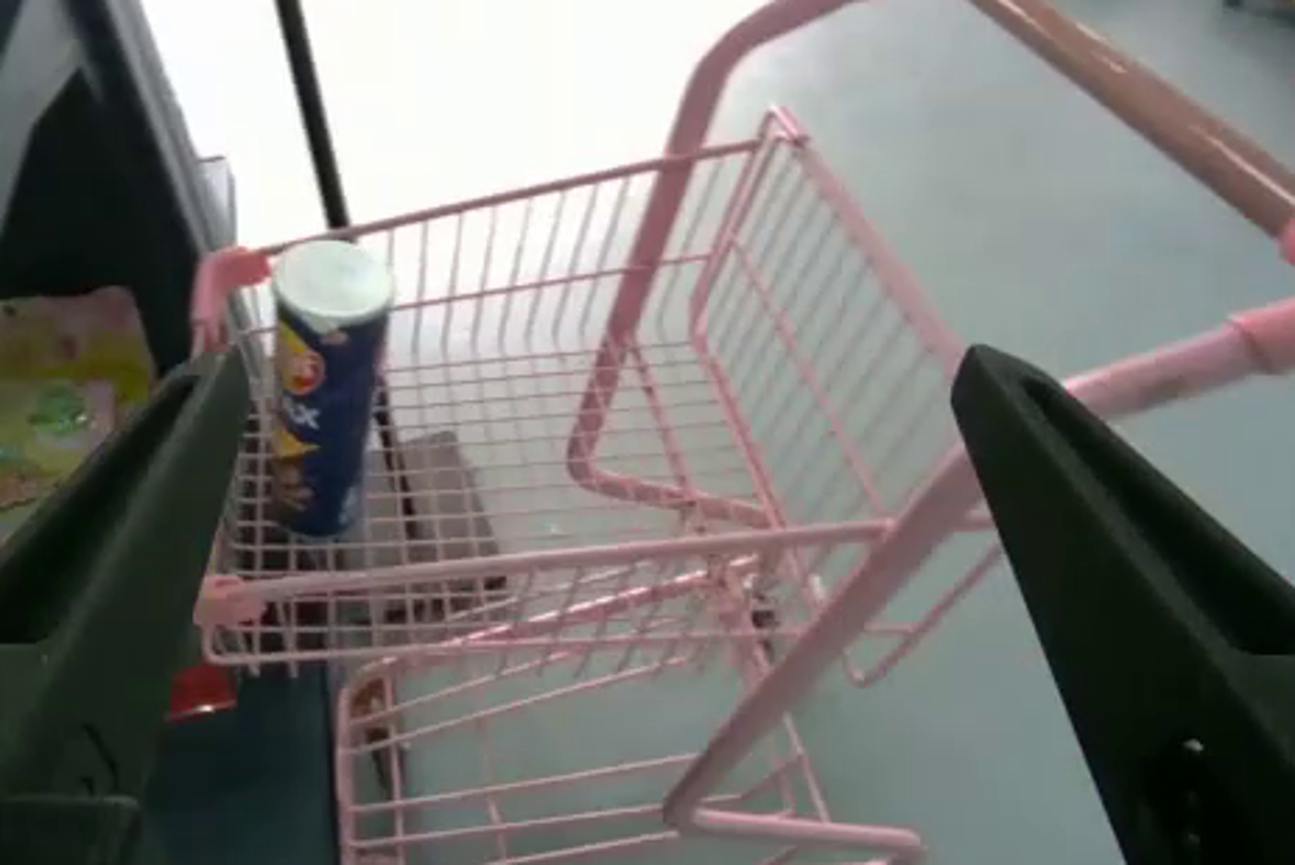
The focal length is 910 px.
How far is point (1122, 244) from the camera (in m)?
1.943
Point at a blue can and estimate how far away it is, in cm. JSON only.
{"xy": [325, 387], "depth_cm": 53.2}
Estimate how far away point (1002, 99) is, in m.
2.327
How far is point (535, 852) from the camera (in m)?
1.040
